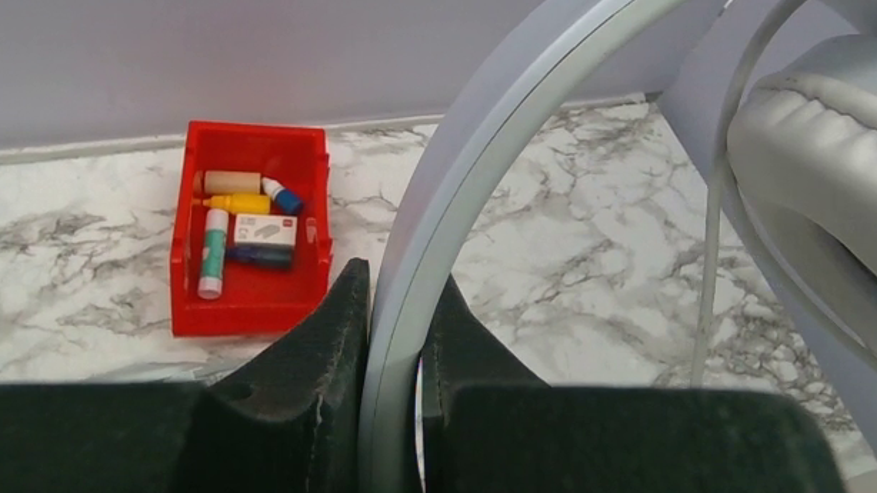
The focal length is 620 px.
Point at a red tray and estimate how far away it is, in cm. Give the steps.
Position in the image: (272, 296)
Edge pixels: (251, 125), (251, 333)
Span in the image = 333 - 125 = 208 px
Real span ≈ 18.4 cm
Depth = focal length × real span / span in the image = 620 × 18.4 / 208 = 54.8 cm
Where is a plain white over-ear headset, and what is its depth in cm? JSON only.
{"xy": [873, 167], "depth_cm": 9.6}
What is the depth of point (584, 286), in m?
0.635
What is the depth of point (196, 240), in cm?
53.8
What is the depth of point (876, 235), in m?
0.098
